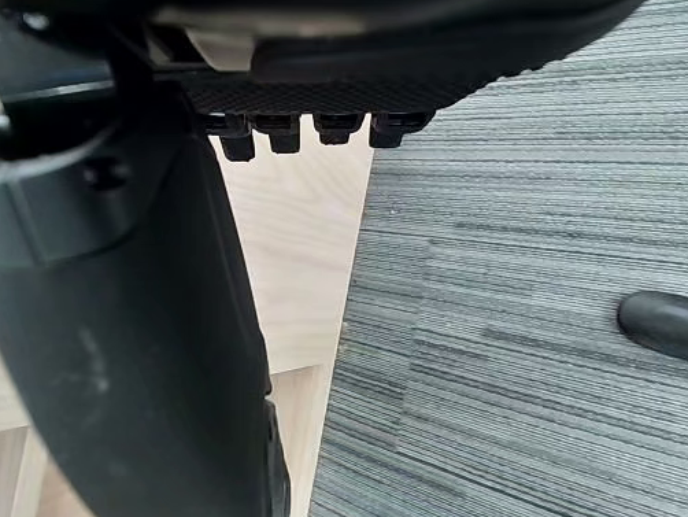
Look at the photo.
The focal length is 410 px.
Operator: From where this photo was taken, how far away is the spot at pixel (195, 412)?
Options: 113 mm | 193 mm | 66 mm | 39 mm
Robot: 66 mm
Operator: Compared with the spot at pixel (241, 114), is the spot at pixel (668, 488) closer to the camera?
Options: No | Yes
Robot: No
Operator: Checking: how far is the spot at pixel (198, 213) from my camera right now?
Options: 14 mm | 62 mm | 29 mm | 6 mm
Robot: 62 mm
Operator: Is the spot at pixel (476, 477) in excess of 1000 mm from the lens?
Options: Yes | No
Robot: No
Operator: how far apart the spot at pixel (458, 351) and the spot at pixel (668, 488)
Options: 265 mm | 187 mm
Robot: 265 mm
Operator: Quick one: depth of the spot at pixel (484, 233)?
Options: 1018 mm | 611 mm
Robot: 611 mm
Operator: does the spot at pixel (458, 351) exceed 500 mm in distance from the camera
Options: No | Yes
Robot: Yes
